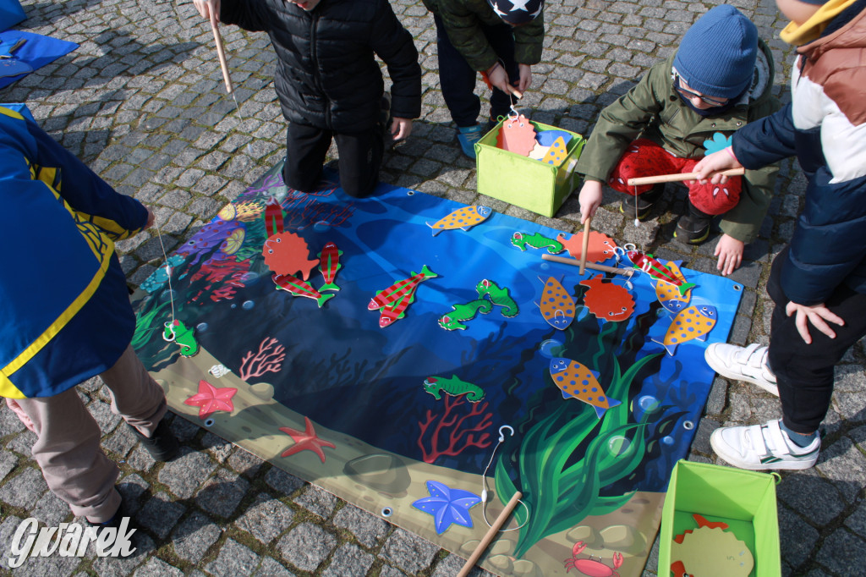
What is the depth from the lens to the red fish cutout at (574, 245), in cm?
301.5
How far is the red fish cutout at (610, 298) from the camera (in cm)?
276.6
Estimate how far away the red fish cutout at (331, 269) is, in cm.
310.7
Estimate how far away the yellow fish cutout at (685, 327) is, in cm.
263.1
